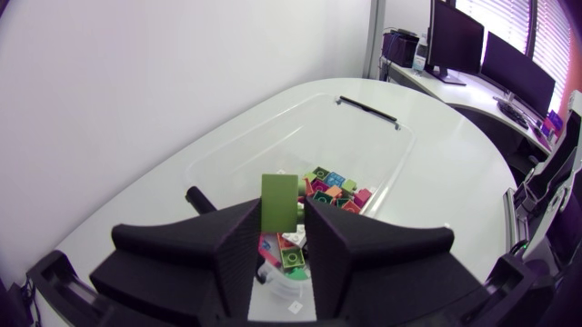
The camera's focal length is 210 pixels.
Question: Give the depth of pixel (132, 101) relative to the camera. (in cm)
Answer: 36.9 cm.

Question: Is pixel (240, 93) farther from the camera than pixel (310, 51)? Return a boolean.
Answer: False

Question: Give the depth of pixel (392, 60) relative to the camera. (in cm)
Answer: 118.7 cm.

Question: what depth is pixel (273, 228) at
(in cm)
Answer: 9.3 cm.

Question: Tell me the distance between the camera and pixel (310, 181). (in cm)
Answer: 38.4 cm.

